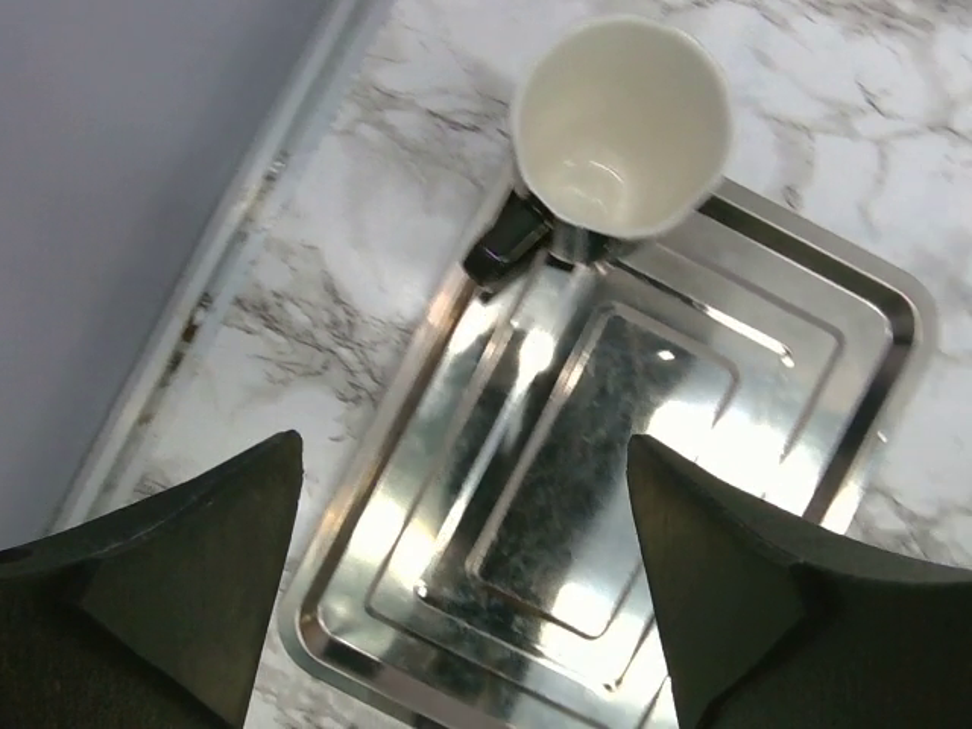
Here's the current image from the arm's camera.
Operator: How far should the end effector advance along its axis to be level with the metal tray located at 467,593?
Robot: Around 0.040 m forward.
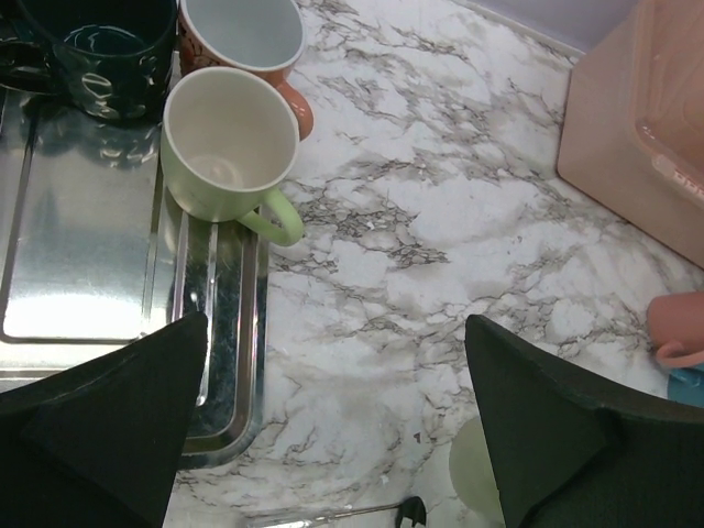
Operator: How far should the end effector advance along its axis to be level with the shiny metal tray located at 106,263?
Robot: Around 0.120 m forward.
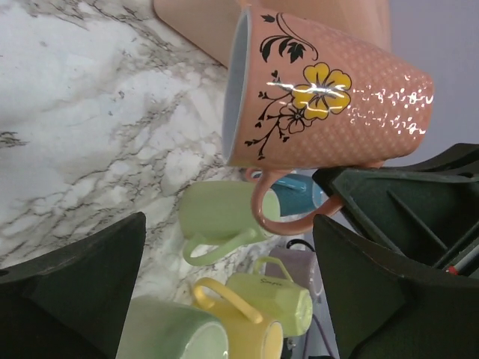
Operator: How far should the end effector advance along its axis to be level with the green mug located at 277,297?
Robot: Around 0.053 m forward.
